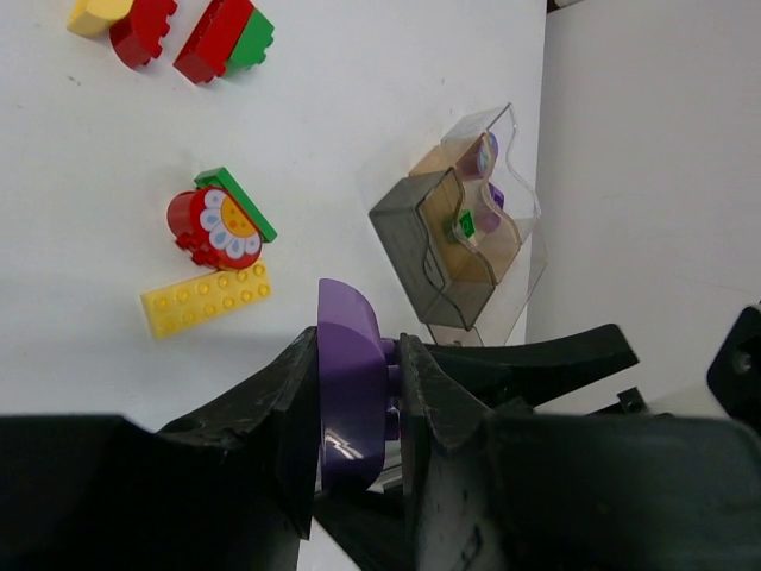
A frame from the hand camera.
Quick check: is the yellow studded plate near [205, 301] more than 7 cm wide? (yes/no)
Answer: no
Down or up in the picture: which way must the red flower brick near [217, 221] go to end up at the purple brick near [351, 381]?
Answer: down
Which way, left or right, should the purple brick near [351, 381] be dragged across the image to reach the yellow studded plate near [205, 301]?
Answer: left
